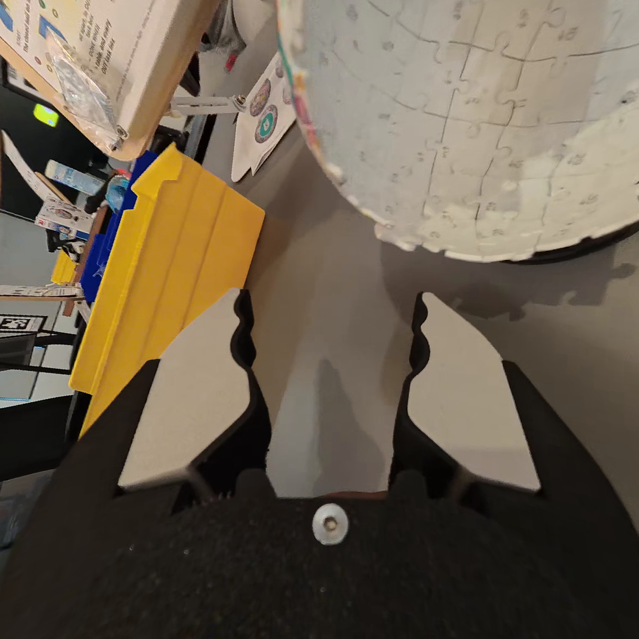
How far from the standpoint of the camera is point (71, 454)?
65mm

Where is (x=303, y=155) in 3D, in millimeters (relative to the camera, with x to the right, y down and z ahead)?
(-14, -165, 302)

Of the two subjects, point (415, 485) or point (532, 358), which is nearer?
point (415, 485)

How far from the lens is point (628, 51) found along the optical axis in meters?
0.09

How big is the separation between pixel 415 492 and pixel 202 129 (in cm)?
75.5

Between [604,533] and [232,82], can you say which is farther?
[232,82]

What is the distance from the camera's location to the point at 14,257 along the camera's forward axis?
3.74m

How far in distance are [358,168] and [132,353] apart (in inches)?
9.82

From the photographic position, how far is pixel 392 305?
176 mm

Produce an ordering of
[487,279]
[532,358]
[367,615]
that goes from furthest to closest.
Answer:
[487,279] → [532,358] → [367,615]

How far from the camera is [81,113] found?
12.87 inches

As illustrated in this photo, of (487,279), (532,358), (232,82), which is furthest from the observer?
(232,82)

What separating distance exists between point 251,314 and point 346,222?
0.423ft

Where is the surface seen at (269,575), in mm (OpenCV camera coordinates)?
(-7, 37, 44)

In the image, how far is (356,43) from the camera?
91 mm

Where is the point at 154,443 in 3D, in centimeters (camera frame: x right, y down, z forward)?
(-3.5, 2.6, 6.7)

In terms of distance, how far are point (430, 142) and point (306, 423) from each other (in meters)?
0.18

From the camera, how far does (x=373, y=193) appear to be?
4.26 inches

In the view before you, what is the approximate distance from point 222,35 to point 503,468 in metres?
0.76

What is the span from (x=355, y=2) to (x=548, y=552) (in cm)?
13.7

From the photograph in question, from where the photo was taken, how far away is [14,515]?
127.04 inches

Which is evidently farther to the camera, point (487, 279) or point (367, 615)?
point (487, 279)

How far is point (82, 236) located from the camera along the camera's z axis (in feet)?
5.15
